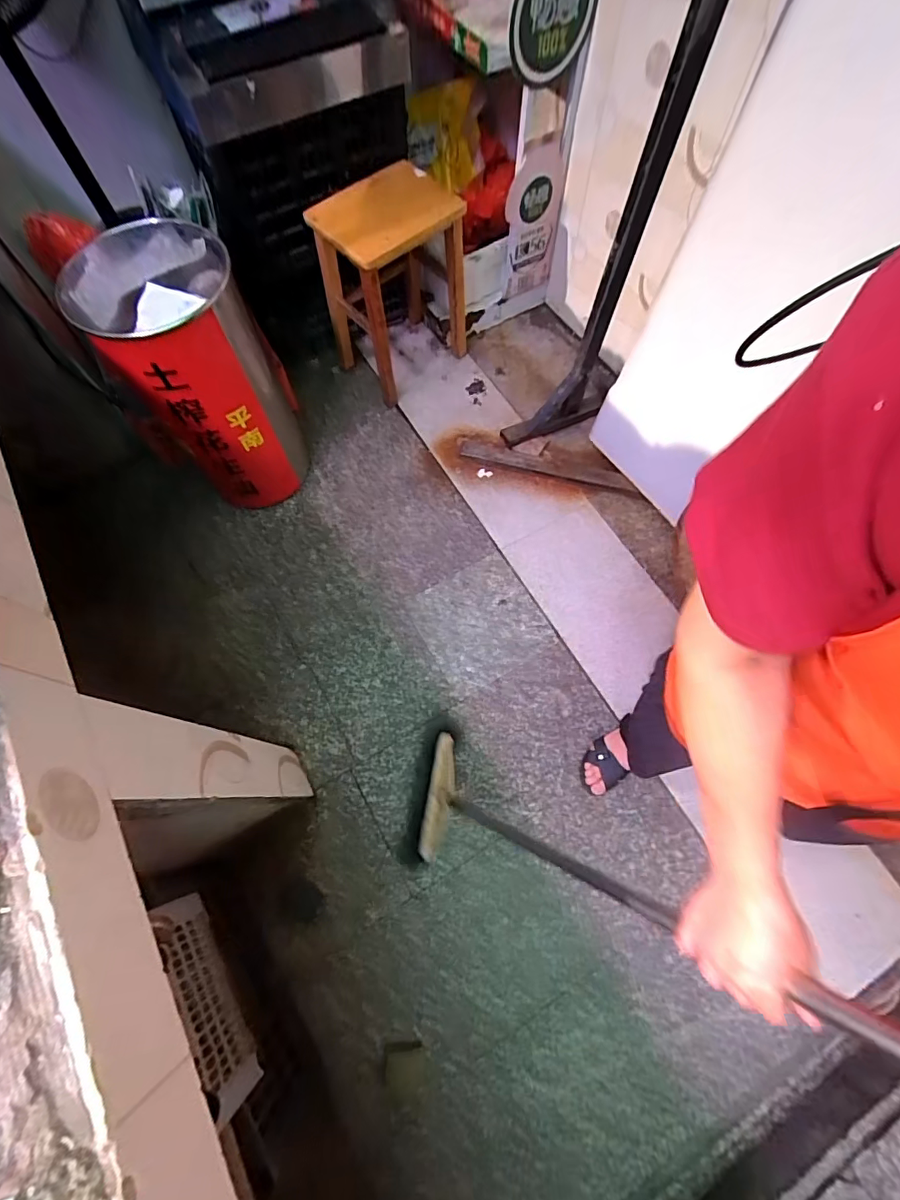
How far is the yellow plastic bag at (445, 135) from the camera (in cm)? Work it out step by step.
Opposite edges: (454, 79), (457, 193)
True span ≈ 26.0 cm
Span in pixels = √((457 − 454)² + (193 − 79)²) = 114 px
Focal length ≈ 480 px
Depth = focal length × true span ÷ span in pixels = 480 × 26.0 ÷ 114 = 109.5 cm
